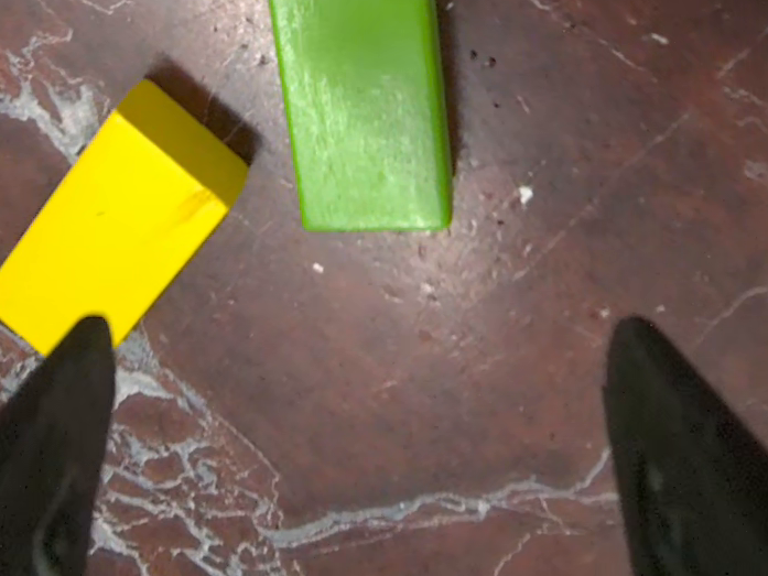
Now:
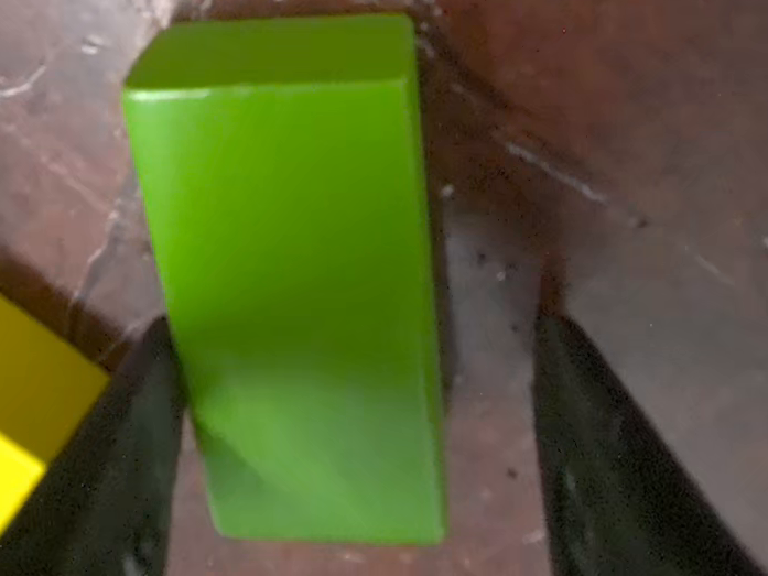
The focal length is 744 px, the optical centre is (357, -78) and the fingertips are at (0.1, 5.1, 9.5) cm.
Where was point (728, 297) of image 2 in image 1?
[634, 78]
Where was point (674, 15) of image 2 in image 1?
out of view
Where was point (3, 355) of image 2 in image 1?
[170, 121]
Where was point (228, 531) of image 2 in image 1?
[315, 225]
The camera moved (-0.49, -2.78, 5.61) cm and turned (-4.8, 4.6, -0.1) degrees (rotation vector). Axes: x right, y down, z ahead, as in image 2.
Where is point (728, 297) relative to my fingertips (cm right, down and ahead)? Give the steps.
In image 1: (634, 78)
Lens distortion: small
Without the rotation = (634, 78) rotated by (4.8, -4.6, 0.1) degrees = (564, 11)
Parallax in y = 11 - 297 = -286 px
Pixels from centre = 11 - (-78) = 89 px
Depth = (focal length · move down - pixels from centre · move ahead) / parallax = (744 · (-2.78) - 89 · 5.61) / (-286) = (-2068.32 - 499.29) / (-286) = -2567.61 / (-286) = 9.0 cm
Right of the camera ≈ 4.5 cm
Down from the camera ≈ 4.2 cm
Offset = (right, down, depth) - fingertips = (4.5, 4.2, 9.0) - (0.1, 5.1, 9.5) = (4.4, -0.9, -0.5) cm
Is that point where the fingertips would close? maybe
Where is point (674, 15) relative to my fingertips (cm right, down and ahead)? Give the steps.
In image 1: out of view, so can't triangulate
Depth by eye ≈ 8.2 cm
Right of the camera = (x - centre x) · depth / focal length = (674 - 357) · 8.2 / 744 = 3.5 cm
Down from the camera = (y - centre y) · depth / focal length = (15 - (-78)) · 8.2 / 744 = 1.0 cm
Offset = (right, down, depth) - fingertips = (3.5, 1.0, 8.2) - (0.1, 5.1, 9.5) = (3.4, -4.1, -1.3) cm
Is that point where the fingertips would close? no
